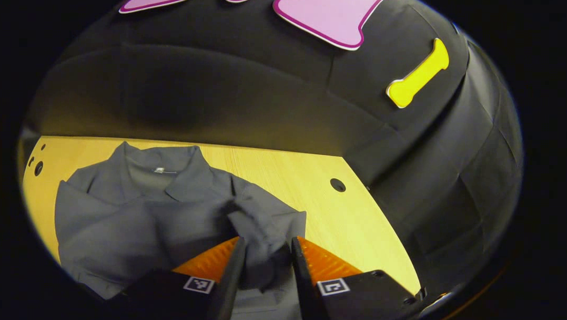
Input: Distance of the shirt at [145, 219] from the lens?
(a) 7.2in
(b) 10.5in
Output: (a) 7.2in
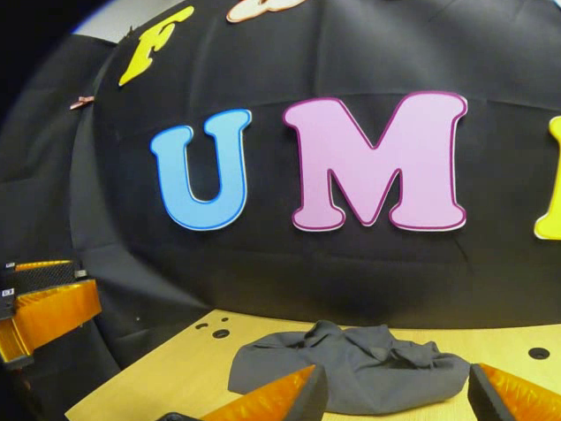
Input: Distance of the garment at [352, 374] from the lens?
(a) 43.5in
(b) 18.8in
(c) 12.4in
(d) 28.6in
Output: (b) 18.8in
